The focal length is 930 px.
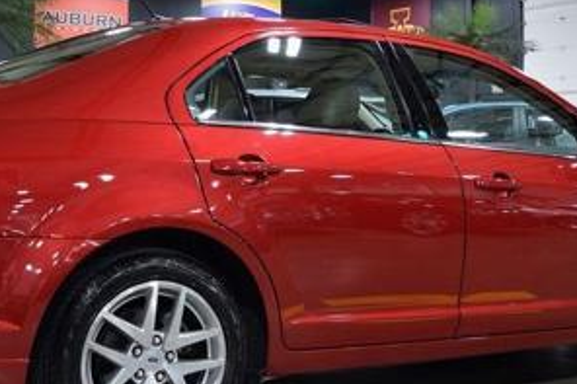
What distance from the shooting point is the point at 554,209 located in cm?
351

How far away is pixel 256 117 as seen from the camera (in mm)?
2924

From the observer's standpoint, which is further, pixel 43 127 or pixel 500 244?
pixel 500 244

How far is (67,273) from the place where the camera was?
2.50m

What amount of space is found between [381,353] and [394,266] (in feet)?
0.99

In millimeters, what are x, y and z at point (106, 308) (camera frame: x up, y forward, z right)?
(-326, 2581, -510)

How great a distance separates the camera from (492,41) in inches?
860

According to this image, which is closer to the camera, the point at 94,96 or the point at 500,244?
the point at 94,96

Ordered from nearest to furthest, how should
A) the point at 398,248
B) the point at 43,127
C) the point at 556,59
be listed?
1. the point at 43,127
2. the point at 398,248
3. the point at 556,59

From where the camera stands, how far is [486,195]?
130 inches

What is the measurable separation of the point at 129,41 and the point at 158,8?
23045mm

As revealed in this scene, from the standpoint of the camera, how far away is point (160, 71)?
9.21 ft

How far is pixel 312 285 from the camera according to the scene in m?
2.93

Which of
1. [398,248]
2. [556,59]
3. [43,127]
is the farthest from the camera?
[556,59]

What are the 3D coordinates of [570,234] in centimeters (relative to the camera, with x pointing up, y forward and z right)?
(-15, 356, 104)

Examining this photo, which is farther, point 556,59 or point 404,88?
point 556,59

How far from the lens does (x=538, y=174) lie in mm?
3504

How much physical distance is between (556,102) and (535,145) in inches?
9.7

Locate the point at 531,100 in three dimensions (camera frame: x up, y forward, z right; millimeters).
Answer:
(367, 3748, 958)

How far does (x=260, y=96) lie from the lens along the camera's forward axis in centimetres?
297

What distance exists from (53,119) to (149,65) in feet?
1.24

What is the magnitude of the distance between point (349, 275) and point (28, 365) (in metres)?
1.05

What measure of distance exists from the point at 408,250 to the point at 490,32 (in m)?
19.4
